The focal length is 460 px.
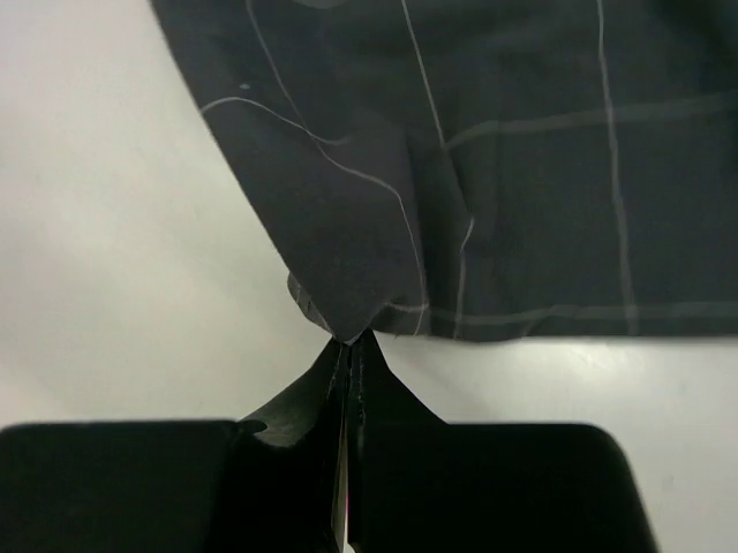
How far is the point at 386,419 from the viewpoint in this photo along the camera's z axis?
0.252ft

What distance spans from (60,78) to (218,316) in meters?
0.177

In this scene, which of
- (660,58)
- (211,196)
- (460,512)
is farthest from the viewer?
(211,196)

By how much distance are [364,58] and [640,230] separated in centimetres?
16.0

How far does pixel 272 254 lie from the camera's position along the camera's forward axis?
0.246 meters

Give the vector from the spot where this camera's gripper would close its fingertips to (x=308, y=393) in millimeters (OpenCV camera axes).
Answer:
(-7, 4, -57)

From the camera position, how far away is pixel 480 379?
0.226 metres

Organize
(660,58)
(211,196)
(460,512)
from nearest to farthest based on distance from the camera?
(460,512) < (660,58) < (211,196)

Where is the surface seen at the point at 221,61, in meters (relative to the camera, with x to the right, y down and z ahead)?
(-0.075, -0.110, 0.227)

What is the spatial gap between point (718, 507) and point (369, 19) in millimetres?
288

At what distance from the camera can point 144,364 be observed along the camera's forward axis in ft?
0.846

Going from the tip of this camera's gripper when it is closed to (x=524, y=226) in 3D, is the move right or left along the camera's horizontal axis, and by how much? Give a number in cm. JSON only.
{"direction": "right", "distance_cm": 7.8}

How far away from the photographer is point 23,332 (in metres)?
0.272

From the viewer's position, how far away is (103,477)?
3.2 cm

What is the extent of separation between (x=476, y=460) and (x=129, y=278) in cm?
27.2

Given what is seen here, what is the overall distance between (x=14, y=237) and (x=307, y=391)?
0.278 meters

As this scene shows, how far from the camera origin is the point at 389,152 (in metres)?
0.220

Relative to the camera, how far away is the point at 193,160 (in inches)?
10.07

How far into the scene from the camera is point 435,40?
22.7 cm

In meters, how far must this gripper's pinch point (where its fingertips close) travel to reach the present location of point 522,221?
0.114

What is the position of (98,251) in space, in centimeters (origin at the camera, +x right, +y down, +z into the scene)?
(-16.0, -1.7, 26.5)

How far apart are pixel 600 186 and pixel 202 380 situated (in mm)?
228

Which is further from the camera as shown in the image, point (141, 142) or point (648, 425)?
point (141, 142)

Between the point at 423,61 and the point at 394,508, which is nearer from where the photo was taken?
the point at 394,508

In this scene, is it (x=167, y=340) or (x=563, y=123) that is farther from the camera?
(x=167, y=340)

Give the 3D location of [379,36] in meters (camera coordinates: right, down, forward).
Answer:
(0.005, -0.125, 0.232)

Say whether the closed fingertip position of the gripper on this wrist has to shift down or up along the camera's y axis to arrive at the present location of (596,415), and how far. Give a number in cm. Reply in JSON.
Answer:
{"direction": "down", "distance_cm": 4.6}
